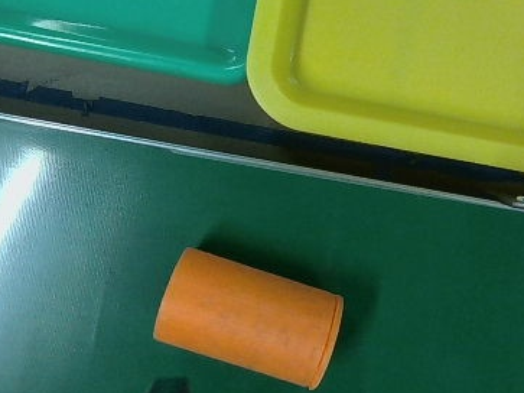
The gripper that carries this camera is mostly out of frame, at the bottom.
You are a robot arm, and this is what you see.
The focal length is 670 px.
(1) Robot self-check: advance 7 centimetres in gripper direction; still short of the plain orange cylinder seen at <231, 312>?
Solution: Yep
(2) Side of the plain orange cylinder seen at <231, 312> with respect to the end effector: left or right? Tell me briefly.
Solution: Left, no doubt.
